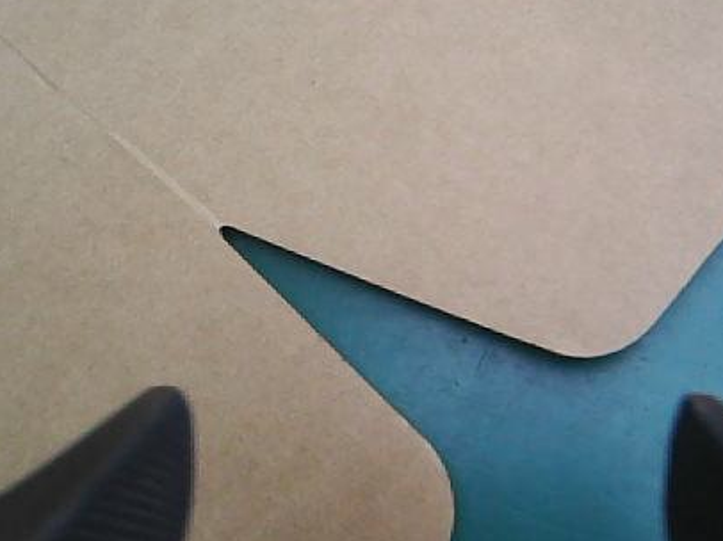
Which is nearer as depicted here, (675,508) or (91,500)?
(91,500)

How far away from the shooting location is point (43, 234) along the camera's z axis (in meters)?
0.234

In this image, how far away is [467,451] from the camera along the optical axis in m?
0.206

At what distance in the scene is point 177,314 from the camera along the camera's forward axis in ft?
0.732

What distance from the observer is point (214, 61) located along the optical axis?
0.786ft

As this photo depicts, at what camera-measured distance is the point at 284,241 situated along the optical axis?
22.3cm

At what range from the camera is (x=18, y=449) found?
220 mm

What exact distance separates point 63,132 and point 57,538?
6.88 inches

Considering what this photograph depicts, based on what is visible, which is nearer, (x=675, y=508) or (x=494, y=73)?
(x=675, y=508)

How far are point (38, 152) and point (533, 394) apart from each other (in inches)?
5.67

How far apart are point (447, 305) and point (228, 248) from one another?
0.057 m

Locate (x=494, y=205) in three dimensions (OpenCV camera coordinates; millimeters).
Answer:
(33, -16, 218)

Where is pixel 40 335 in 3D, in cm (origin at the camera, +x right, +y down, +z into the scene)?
(-7.9, 1.6, 22.7)

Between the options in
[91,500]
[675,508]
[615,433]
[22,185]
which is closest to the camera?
[91,500]

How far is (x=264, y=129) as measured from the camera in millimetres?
232

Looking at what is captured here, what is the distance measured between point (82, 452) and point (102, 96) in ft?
0.528

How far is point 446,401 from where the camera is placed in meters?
0.209

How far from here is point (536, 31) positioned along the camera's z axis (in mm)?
228

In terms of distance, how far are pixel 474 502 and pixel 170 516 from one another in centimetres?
10.2

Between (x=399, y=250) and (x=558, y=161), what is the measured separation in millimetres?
46

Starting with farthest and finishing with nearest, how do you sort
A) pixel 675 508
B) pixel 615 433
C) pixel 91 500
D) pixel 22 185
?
pixel 22 185 → pixel 615 433 → pixel 675 508 → pixel 91 500

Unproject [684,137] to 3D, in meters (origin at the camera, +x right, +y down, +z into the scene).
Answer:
(0.081, -0.033, 0.214)

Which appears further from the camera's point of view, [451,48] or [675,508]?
[451,48]
